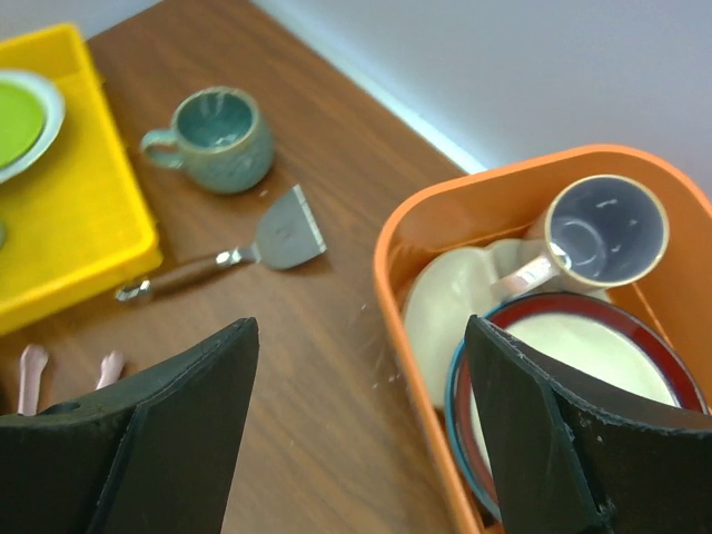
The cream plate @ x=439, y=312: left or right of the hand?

Right

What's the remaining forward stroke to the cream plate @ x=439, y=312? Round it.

Roughly 16 cm

